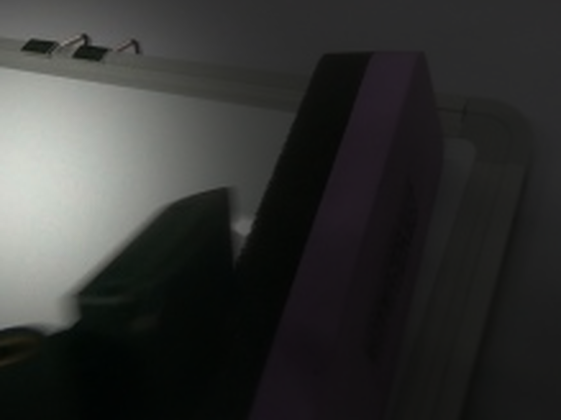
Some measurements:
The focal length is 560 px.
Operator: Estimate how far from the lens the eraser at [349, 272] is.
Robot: approximately 11.9 cm
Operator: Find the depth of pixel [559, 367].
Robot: approximately 14.3 cm
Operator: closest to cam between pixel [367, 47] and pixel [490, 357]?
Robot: pixel [490, 357]
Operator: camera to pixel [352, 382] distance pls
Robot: approximately 12.3 cm
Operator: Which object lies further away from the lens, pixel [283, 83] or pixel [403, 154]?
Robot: pixel [283, 83]
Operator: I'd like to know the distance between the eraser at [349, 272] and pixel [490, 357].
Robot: approximately 6.2 cm
